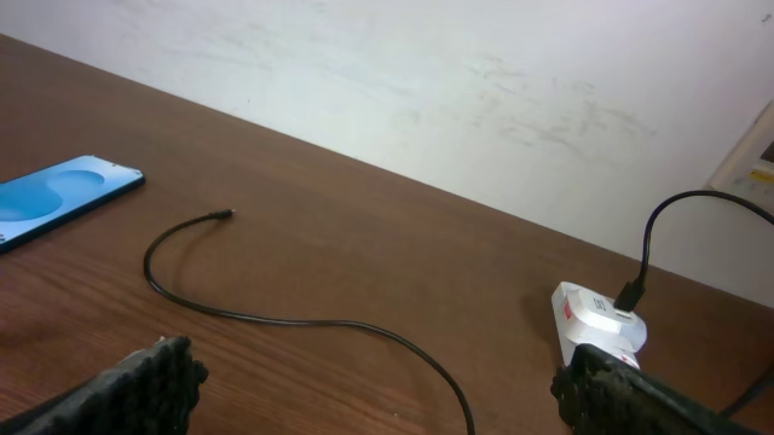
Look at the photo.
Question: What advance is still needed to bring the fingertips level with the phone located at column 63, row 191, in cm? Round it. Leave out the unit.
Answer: 27

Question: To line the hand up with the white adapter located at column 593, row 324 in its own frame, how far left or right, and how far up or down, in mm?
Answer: 182 right / 157 down

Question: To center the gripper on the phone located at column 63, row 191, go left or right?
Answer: left

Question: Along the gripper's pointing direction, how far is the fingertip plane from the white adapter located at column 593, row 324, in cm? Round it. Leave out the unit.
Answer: 20

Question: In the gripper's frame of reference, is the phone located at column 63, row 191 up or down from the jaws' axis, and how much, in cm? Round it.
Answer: 6 down

